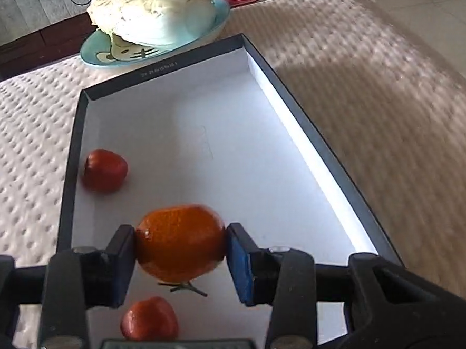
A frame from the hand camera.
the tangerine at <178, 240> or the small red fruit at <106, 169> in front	tangerine
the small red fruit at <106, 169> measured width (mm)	34
